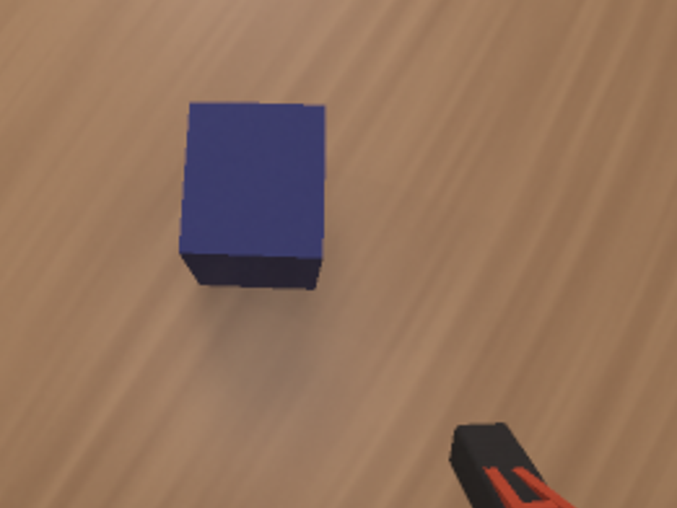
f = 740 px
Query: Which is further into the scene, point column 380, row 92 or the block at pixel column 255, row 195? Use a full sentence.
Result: Comparing point column 380, row 92 with the block at pixel column 255, row 195, the object at greater depth is point column 380, row 92.
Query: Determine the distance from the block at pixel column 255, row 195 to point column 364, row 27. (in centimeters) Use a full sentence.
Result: The block at pixel column 255, row 195 and point column 364, row 27 are 6.4 centimeters apart.
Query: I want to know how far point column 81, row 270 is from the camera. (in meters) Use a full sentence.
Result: Looking through the camera, point column 81, row 270 is about 0.149 meters away.
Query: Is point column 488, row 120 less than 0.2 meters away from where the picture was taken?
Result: yes
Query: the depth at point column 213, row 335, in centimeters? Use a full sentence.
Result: Point column 213, row 335 appears at a camera distance of 14.8 centimeters.
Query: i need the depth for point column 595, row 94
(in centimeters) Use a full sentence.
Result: From where the picture was taken, point column 595, row 94 is about 16.7 centimeters away.
